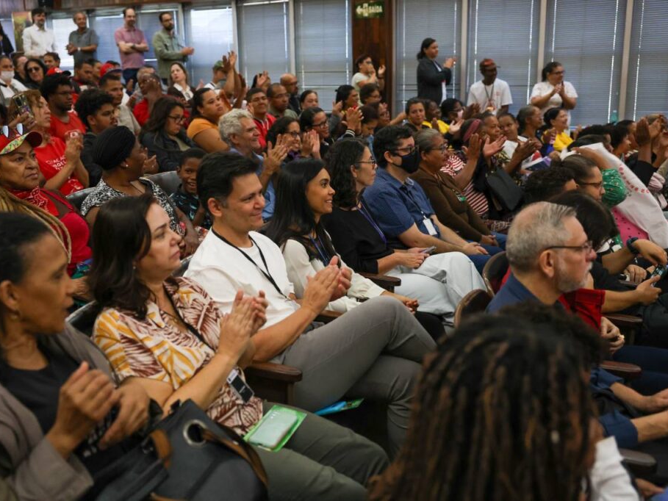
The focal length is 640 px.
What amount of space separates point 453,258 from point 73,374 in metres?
2.18

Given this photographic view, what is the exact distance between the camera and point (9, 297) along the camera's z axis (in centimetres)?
131

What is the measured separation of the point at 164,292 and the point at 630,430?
4.33 ft

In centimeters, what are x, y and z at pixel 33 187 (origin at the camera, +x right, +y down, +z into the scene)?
(-121, -25, 256)

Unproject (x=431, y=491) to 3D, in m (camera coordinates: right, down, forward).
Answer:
(0.14, 0.35, 0.94)

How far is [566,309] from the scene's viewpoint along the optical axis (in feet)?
6.72

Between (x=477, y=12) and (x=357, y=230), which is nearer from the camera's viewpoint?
(x=357, y=230)

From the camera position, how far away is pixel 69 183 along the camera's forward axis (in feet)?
11.6

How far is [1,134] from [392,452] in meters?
1.91

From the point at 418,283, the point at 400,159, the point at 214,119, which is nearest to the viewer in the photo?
the point at 418,283

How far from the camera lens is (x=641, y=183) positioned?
3692 mm

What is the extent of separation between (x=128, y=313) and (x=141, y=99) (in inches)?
195

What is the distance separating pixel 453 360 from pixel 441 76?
7.51 meters

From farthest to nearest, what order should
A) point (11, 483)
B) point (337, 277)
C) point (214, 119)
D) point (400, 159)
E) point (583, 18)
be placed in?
point (583, 18) → point (214, 119) → point (400, 159) → point (337, 277) → point (11, 483)

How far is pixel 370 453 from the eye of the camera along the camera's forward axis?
5.91 feet

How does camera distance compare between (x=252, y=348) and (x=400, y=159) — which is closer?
(x=252, y=348)

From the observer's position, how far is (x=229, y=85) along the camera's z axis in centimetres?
631

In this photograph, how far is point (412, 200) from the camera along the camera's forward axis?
3.71m

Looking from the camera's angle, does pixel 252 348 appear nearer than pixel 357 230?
Yes

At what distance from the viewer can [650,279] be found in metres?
2.68

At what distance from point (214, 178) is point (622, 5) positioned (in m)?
7.71

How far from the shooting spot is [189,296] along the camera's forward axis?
6.08ft

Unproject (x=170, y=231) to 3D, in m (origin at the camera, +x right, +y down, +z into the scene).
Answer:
(-0.47, -0.05, 1.82)
